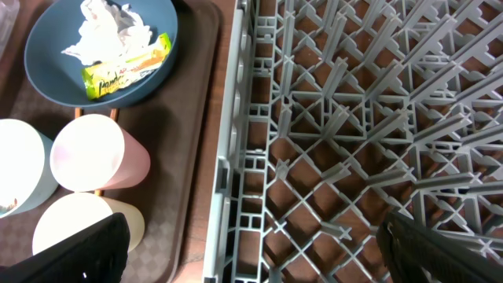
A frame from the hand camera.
Lining the jaws up with the yellow-green snack wrapper at (111, 75) requires a translation of 188 mm to the left and 8 mm up.
The approach depth from the fingertips to the pink cup at (100, 159) is about 142 mm.
The alignment correction needed for the dark-blue bowl at (53, 67) in the gripper's frame is 266 mm to the left and 19 mm up.
The arm's lateral step to align the jaws with the pink cup at (100, 159) is 145 mm to the left.
Only counting the approach direction, the yellow-green snack wrapper at (111, 75) is forward of the fingertip plane by 274 mm.
